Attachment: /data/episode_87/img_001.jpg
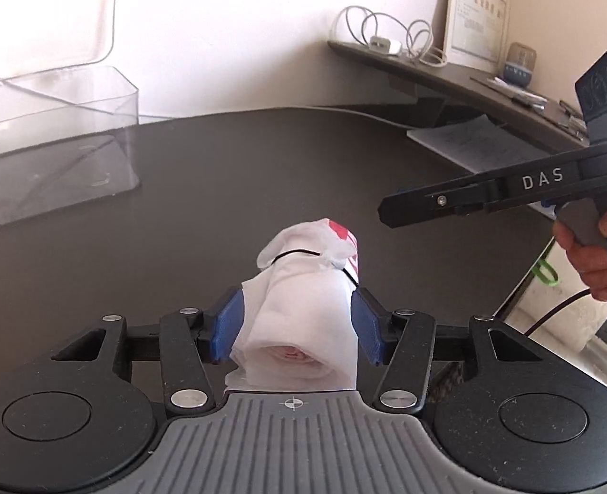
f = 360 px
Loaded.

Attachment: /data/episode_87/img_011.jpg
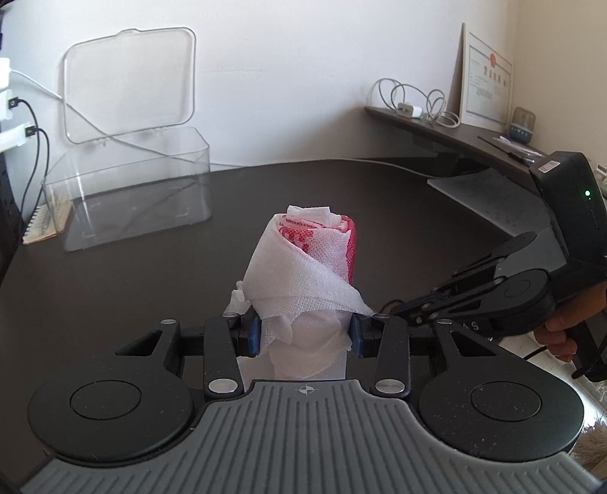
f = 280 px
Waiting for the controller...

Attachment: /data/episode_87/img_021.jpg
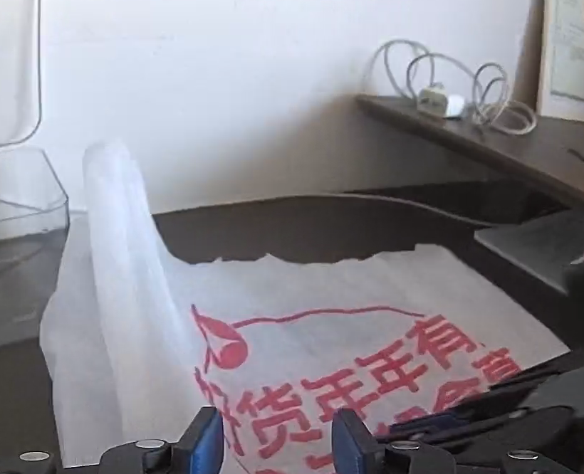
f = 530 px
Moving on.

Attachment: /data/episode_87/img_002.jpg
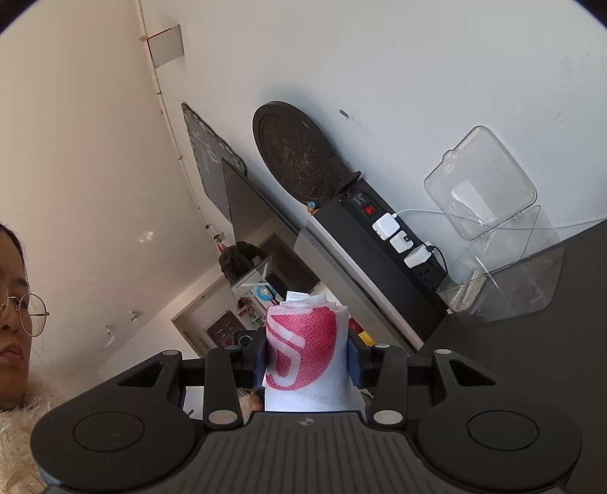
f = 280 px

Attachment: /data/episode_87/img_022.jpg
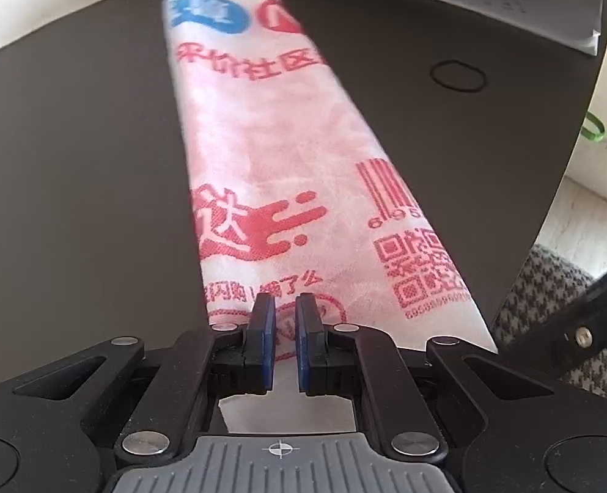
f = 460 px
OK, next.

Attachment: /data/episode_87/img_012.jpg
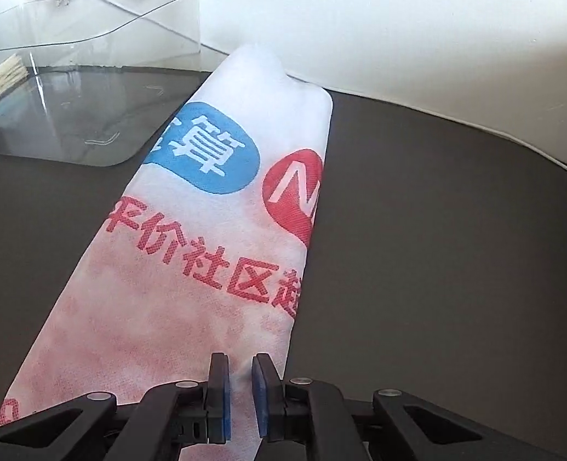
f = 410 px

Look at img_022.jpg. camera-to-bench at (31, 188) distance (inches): 9.5
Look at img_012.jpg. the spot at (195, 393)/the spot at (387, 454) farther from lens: spot at (195, 393)
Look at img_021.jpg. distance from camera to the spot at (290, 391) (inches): 13.8
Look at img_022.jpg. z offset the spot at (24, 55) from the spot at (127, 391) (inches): 10.7
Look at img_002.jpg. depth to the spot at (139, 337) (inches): 210.4
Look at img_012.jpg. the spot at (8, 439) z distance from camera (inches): 2.3
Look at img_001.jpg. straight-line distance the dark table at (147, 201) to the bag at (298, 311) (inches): 9.5
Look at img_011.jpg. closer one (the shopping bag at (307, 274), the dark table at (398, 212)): shopping bag
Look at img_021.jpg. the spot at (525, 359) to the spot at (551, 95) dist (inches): 26.4
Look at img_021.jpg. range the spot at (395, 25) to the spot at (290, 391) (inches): 20.6
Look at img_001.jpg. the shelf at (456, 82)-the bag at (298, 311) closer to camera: bag
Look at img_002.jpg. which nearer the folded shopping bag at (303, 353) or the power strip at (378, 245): folded shopping bag
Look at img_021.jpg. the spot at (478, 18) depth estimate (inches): 29.6
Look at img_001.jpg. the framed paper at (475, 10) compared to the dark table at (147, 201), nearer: dark table
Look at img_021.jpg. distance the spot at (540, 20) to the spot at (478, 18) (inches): 7.1
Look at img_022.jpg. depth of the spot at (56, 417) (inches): 2.6
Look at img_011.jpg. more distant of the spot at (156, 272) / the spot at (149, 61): spot at (149, 61)
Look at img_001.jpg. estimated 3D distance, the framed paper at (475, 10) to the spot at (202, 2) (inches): 31.1
